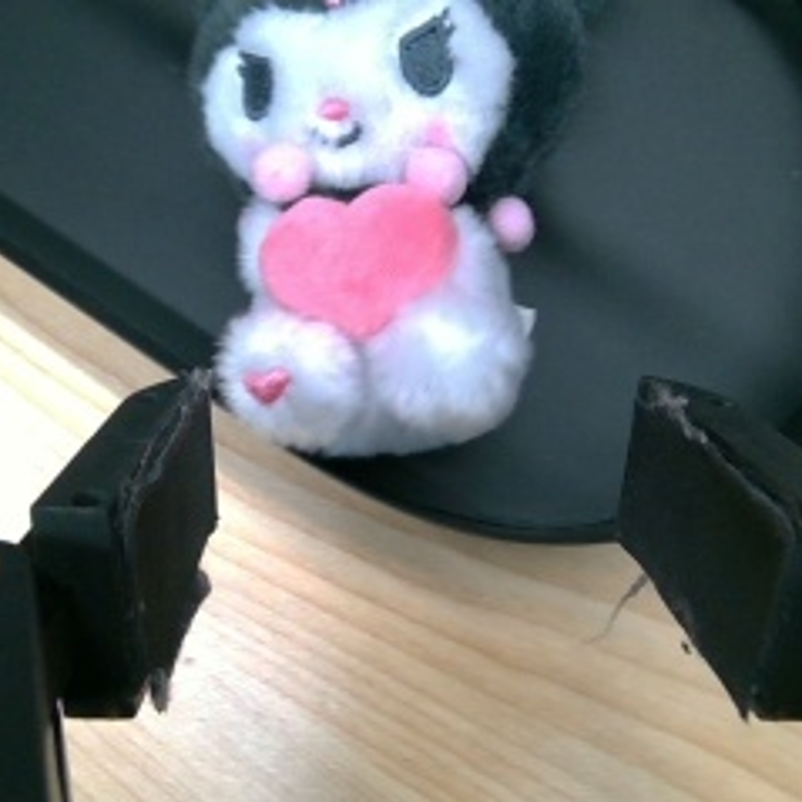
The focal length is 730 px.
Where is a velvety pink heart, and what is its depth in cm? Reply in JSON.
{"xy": [360, 256], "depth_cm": 11.6}
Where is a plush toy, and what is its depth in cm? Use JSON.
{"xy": [390, 102], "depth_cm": 12.2}
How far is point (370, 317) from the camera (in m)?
0.12
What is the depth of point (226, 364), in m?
0.12
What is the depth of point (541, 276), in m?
0.16
